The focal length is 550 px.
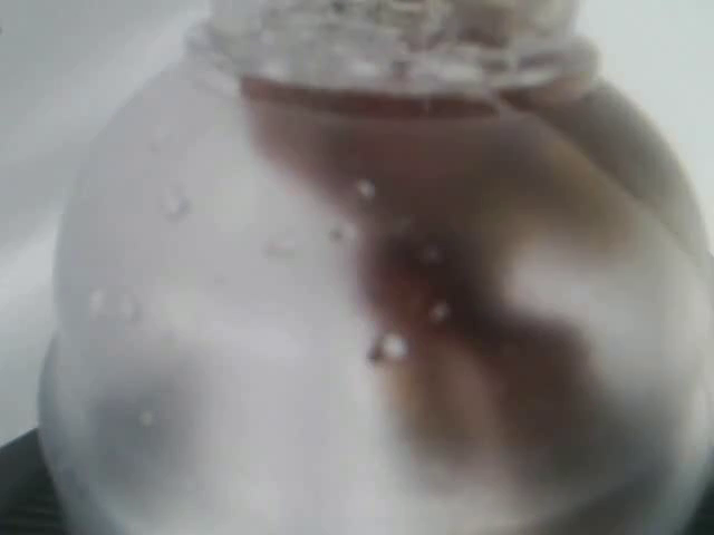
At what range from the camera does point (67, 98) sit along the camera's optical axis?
39.3 centimetres

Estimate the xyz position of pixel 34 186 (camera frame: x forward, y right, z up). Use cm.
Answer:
(40.0, -23.2, 4.1)

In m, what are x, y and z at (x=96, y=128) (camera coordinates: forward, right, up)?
(0.407, -0.191, 0.084)

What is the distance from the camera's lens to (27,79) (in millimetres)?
380

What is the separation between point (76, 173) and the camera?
0.409 metres

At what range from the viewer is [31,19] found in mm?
371

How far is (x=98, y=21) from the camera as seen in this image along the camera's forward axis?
38.8 centimetres

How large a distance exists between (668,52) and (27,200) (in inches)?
18.58

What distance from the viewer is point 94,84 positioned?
1.306 feet

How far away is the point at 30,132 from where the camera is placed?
390mm

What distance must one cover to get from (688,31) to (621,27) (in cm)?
4.9

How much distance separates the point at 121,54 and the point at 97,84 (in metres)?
0.027

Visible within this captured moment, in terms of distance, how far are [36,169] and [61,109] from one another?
0.047 m

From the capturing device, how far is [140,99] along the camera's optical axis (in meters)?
0.395

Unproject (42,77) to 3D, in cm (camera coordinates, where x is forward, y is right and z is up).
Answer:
(38.3, -21.6, 11.5)

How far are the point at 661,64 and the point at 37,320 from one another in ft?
1.676

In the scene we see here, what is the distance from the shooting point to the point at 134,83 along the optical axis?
0.409 metres
